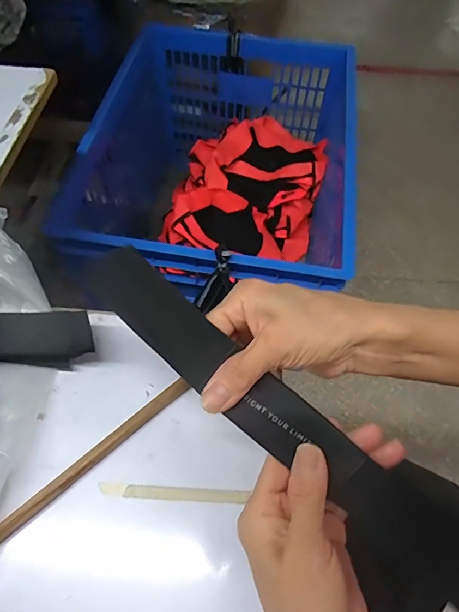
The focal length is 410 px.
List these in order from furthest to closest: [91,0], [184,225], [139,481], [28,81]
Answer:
[91,0]
[184,225]
[28,81]
[139,481]

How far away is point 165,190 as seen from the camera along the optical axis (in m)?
1.450

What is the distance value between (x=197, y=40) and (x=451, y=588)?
1.332m

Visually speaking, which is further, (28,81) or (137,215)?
(137,215)

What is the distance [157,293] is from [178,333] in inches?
1.08

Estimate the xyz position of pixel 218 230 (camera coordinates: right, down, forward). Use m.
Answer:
(-0.034, -0.231, 1.267)

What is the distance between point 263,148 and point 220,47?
1.000 feet

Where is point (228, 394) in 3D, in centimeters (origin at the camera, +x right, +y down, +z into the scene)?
(0.0, 5.3, 24.7)

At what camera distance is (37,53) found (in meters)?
1.412

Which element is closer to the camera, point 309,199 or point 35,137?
point 309,199

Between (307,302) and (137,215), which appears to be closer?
(307,302)

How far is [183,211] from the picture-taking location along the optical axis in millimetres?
1080

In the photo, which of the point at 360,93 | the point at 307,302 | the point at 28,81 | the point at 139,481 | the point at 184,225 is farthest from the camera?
the point at 360,93

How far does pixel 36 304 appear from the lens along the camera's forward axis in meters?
0.396

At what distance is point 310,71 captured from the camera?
4.006 ft

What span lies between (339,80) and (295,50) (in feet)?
0.508

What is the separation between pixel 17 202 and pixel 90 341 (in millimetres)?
1129

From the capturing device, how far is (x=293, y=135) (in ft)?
4.572

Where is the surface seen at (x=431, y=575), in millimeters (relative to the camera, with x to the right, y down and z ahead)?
(171, 228, 350)

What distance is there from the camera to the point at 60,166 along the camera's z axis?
152.8 cm

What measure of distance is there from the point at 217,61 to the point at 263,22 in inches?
6.61

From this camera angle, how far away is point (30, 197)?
1330mm

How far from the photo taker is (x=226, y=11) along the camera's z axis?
1.180 m
